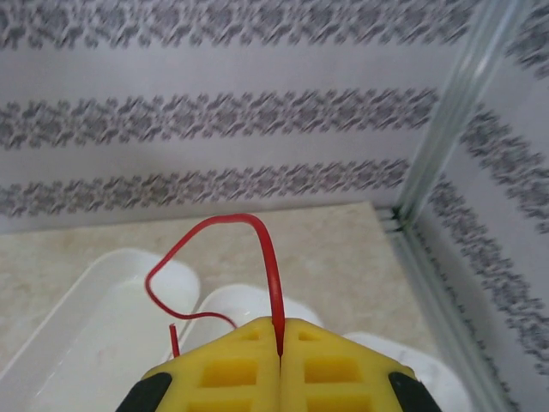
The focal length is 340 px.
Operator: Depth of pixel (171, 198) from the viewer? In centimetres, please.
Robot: 57.6 centimetres.
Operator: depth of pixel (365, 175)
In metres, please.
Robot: 0.608 metres.
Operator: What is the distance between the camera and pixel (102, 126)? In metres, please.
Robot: 0.463 metres.
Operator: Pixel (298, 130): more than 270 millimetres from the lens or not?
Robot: Yes.
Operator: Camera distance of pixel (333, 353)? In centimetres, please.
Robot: 7.1 centimetres.
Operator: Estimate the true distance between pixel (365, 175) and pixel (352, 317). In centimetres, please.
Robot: 25.1 centimetres.
